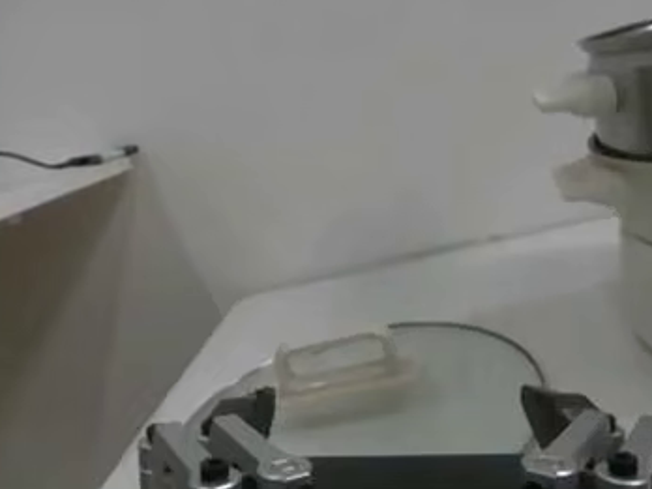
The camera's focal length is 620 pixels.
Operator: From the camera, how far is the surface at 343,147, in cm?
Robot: Approx. 74.9 cm.
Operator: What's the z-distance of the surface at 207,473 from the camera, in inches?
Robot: Approx. 6.4 in.
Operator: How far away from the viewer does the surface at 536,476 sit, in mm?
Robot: Approx. 153 mm.
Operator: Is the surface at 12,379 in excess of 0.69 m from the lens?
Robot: Yes.
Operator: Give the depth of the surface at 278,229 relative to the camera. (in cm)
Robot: Approx. 79.3 cm.
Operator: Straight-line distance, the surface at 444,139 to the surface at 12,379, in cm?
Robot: Approx. 70.6 cm.
